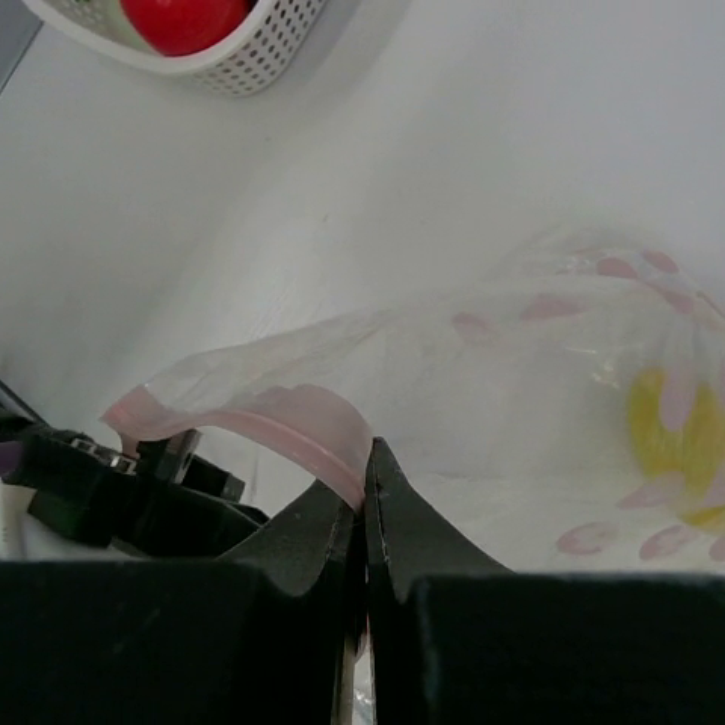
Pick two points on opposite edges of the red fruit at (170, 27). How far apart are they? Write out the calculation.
True size ≈ 6.6 cm
Endpoints: (135, 27), (234, 27)
Size in the image = 234 − 135 = 99 px
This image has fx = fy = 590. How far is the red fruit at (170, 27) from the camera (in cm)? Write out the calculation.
Depth = focal length × true size ÷ size in the image = 590 × 6.6 ÷ 99 = 39.3 cm
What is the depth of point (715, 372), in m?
0.367
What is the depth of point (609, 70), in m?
0.407
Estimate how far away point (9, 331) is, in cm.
52.2
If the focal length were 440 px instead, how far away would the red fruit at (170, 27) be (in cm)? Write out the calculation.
Depth = focal length × true size ÷ size in the image = 440 × 6.6 ÷ 99 = 29.3 cm
